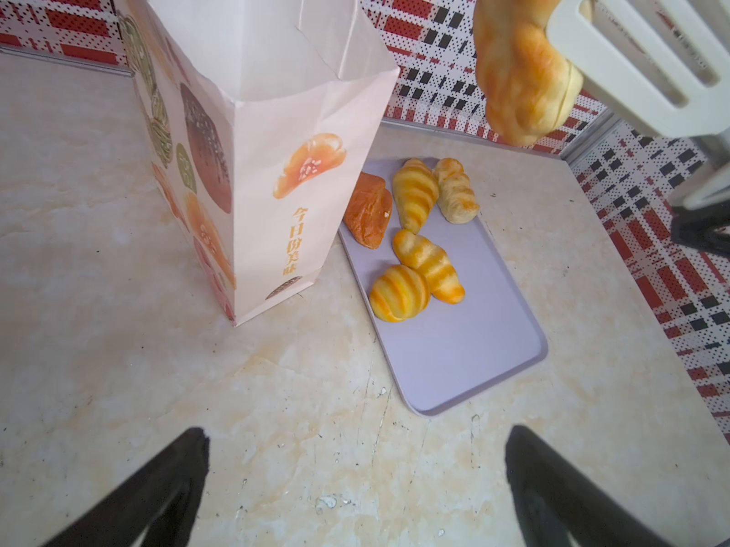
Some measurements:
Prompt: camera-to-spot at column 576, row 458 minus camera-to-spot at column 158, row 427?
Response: 13.7 cm

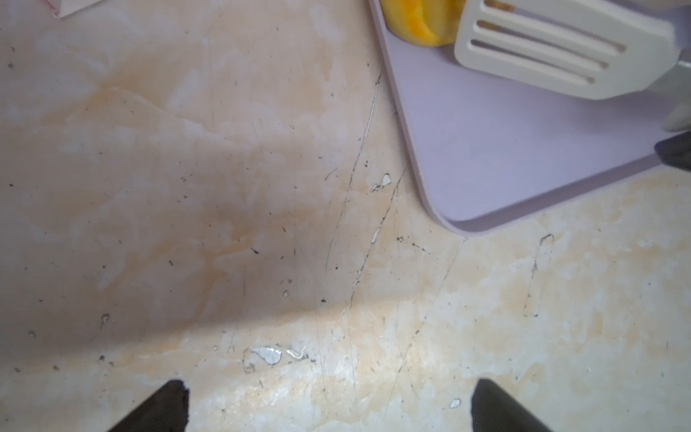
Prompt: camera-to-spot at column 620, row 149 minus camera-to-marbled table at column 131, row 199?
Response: 8.8 cm

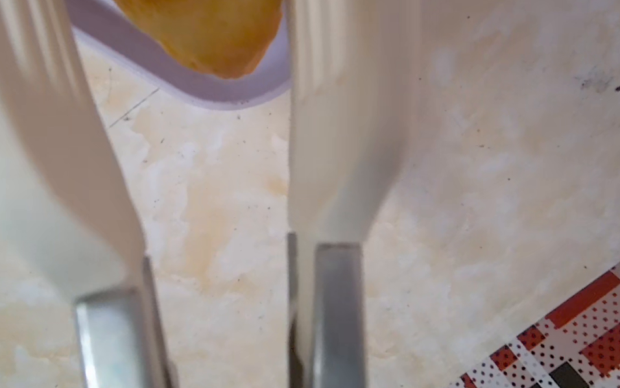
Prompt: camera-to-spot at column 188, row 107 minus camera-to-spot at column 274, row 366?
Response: -12.8 cm

